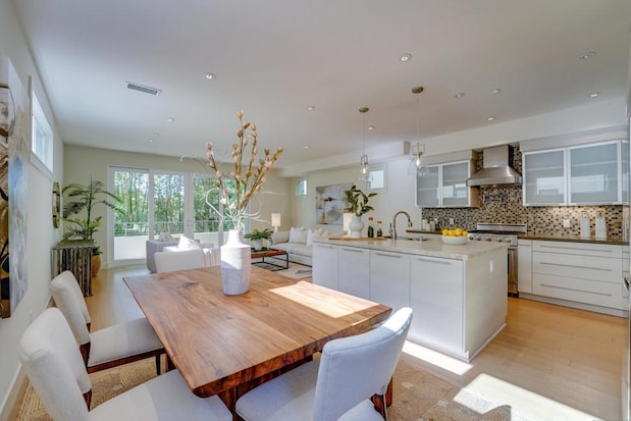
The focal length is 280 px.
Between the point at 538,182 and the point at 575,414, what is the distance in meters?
3.42

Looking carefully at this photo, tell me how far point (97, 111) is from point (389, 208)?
548cm

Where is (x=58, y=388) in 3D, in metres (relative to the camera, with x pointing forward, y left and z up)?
(0.83, 0.75, -0.52)

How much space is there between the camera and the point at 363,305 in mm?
1522

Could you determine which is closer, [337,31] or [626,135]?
[337,31]

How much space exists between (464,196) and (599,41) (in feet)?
9.56

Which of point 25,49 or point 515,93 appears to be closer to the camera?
point 25,49

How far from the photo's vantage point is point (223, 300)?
1616 mm

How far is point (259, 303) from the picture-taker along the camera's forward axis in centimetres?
156

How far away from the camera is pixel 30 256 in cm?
245

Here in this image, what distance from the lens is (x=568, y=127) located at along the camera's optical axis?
12.4 ft

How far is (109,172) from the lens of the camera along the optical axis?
6.37m

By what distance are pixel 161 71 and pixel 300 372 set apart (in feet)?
9.85

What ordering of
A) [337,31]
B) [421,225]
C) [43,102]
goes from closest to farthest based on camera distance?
[337,31]
[43,102]
[421,225]

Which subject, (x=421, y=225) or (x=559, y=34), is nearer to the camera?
(x=559, y=34)

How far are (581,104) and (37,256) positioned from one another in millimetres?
6551

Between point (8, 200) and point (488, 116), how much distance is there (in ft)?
16.7

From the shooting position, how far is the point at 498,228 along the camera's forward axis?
15.6 ft

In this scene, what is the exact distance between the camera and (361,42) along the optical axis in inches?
91.9

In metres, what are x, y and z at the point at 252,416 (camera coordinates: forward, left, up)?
(1.09, 0.24, -0.79)

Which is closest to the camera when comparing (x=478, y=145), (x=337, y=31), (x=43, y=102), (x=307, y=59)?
(x=337, y=31)

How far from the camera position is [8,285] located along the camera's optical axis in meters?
1.62

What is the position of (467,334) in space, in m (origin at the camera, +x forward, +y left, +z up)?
(2.32, -1.25, -1.03)
